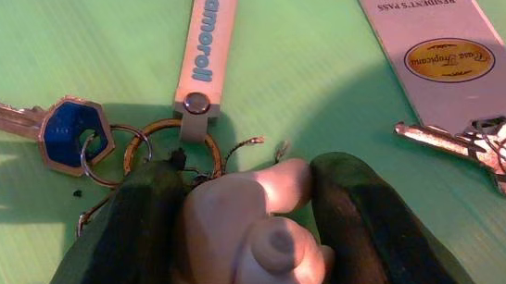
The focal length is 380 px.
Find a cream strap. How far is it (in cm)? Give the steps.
Position in the image: (198, 92)
Edge pixels: (186, 46), (228, 53)
Size in the image = √((228 − 186)² + (53 − 46)²) = 43 px
Actual size ≈ 1.5 cm
Depth = focal length × actual size ÷ size in the image = 380 × 1.5 ÷ 43 = 13.3 cm
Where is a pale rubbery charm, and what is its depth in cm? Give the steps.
Position in the image: (244, 258)
Edge pixels: (171, 281), (316, 241)
Size in the image = √((316 − 171)² + (281 − 241)²) = 150 px
Actual size ≈ 3.5 cm
Depth = focal length × actual size ÷ size in the image = 380 × 3.5 ÷ 150 = 8.9 cm
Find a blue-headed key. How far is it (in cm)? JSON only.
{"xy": [60, 128], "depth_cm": 10.7}
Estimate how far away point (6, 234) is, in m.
0.105
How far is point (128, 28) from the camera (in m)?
0.142
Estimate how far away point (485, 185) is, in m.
0.129
